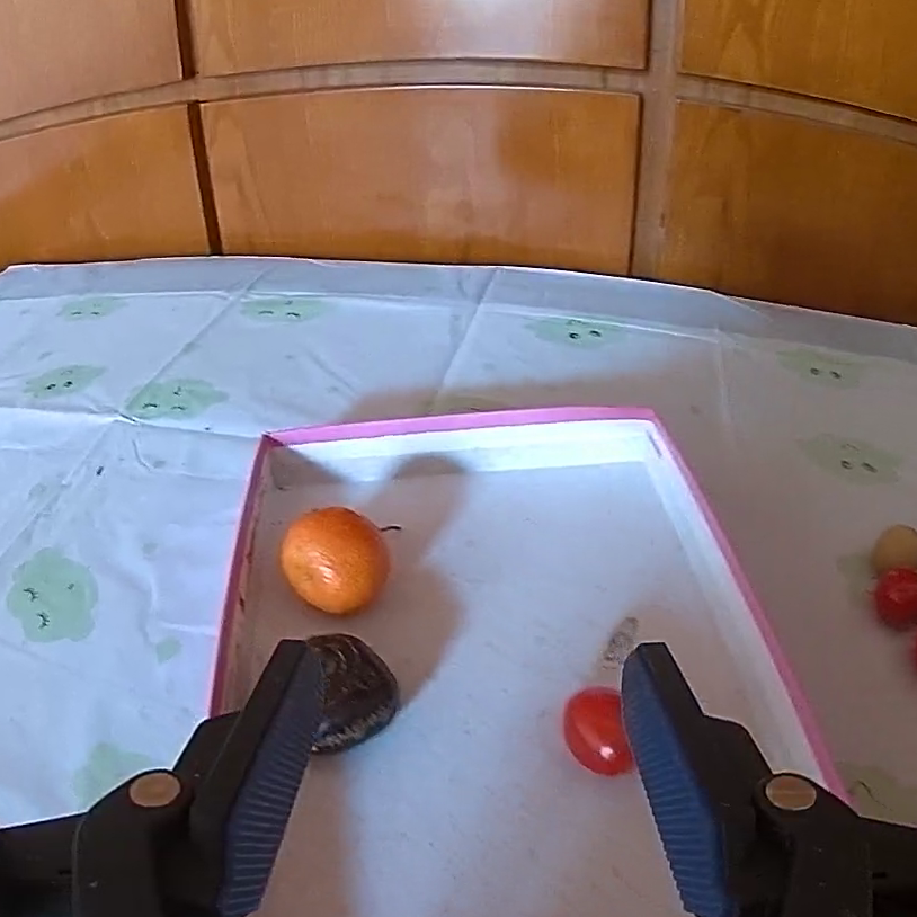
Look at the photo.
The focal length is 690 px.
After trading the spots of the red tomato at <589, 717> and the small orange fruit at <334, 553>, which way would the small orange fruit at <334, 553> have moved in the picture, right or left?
right
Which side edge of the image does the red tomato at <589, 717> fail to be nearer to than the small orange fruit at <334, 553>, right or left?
left
